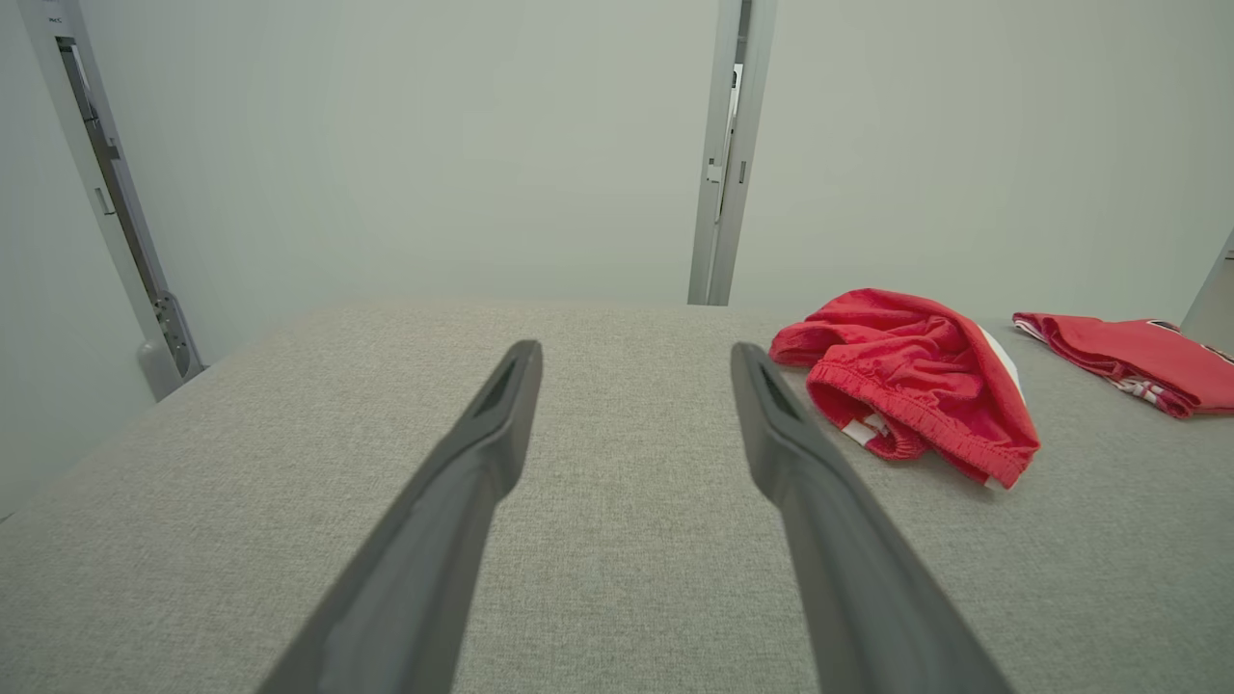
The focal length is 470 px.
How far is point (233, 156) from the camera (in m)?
0.761
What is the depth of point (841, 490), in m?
0.071
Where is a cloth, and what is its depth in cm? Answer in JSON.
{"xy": [910, 382], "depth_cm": 30.4}
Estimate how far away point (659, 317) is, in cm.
50.6
